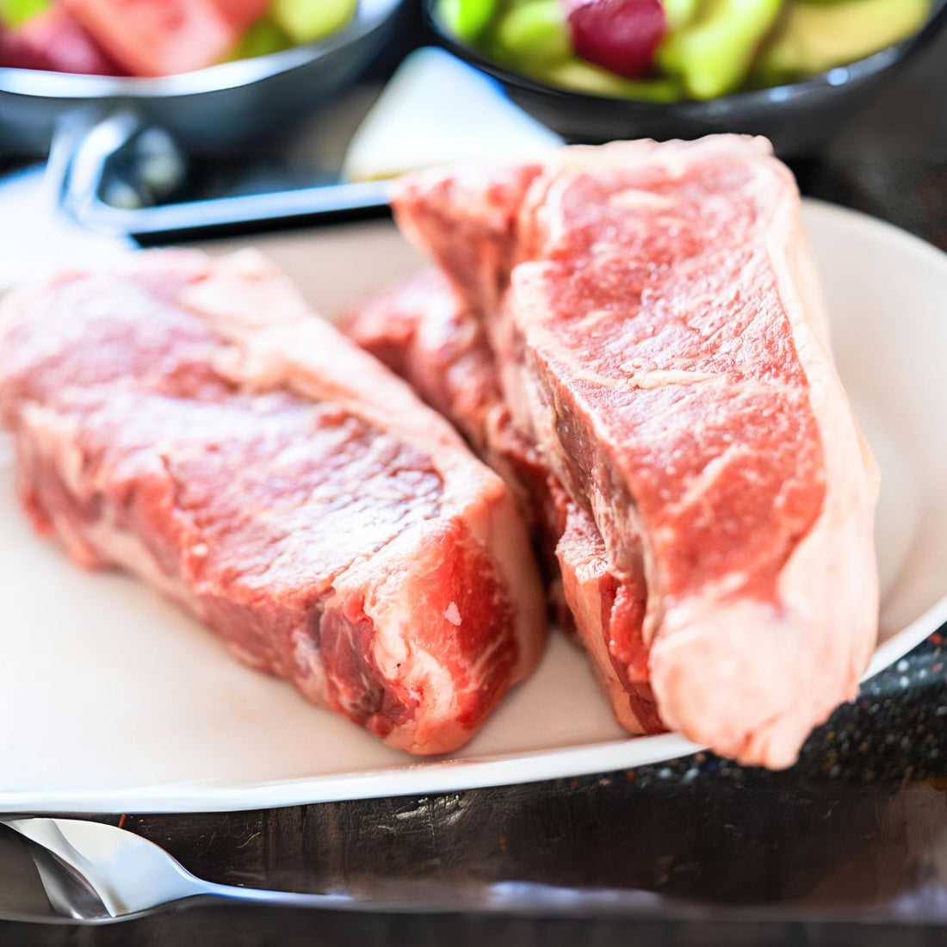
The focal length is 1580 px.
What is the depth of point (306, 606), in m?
0.485
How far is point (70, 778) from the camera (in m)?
0.503
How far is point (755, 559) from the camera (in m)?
0.421
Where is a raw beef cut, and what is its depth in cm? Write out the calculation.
Position in the image: (683, 410)
Opposite edges: (566, 150), (816, 722)
Size in pixels = √((816 - 566)² + (722 - 150)²) = 624 px
Actual size ≈ 18.0 cm
Depth = focal length × actual size / size in pixels = 1580 × 18.0 / 624 = 45.6 cm
